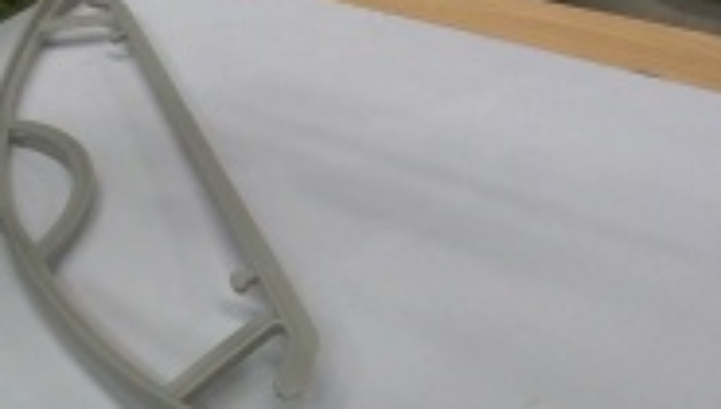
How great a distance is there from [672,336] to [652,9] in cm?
154.0

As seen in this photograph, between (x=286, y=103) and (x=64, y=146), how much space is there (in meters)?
0.11

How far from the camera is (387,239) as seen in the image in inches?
13.98

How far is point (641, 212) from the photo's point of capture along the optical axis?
0.36 metres

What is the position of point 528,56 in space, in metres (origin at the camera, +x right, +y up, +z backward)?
(0.088, 0.080, -0.463)

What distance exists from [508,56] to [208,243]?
0.20m

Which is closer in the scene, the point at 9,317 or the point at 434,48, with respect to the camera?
the point at 9,317

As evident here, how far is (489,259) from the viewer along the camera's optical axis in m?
0.34

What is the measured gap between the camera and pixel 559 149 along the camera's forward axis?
1.310ft

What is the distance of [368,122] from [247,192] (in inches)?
3.00

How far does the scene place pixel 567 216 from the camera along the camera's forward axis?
0.36 m

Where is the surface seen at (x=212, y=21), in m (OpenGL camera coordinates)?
(-0.092, 0.113, -0.511)

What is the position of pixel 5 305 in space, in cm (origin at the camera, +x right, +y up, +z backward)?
(-14.3, -4.1, -32.8)

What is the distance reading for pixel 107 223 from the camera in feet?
1.20

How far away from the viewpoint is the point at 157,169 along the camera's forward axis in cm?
39.6

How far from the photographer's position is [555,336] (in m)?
0.31

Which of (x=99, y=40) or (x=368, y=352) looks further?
(x=99, y=40)

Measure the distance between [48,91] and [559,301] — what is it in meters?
0.29

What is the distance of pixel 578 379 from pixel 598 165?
0.400 ft

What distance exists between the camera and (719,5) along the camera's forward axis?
1711mm

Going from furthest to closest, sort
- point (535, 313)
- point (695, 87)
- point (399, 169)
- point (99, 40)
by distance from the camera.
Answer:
point (99, 40), point (695, 87), point (399, 169), point (535, 313)

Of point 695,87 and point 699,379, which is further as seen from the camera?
point 695,87

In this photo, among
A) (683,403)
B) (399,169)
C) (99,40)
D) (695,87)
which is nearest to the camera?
(683,403)
